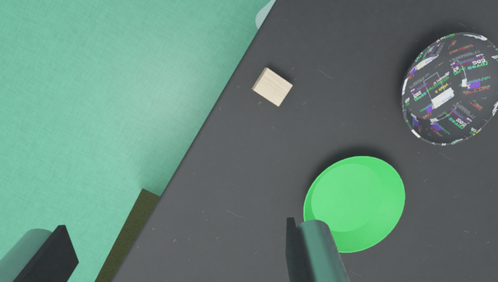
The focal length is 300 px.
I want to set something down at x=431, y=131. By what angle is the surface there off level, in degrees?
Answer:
54°
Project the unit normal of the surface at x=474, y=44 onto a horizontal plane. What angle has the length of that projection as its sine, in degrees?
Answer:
60°
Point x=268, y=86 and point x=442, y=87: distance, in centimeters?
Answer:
23 cm
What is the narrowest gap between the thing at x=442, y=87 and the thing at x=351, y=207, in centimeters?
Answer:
5 cm
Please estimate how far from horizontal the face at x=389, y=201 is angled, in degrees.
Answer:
52°
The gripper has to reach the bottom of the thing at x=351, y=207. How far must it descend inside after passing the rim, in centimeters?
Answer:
2 cm
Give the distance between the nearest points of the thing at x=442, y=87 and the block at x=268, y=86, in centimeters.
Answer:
13 cm
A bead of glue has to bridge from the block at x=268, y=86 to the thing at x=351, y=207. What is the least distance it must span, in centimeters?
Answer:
10 cm
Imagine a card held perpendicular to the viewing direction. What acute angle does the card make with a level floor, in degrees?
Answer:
17°
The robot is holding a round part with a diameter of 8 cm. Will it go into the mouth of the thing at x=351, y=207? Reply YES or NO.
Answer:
YES
